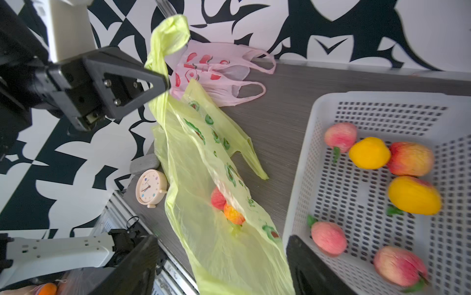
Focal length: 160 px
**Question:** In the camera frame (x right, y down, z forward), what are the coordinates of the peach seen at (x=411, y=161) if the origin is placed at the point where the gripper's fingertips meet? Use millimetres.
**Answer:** (344, -29, 212)

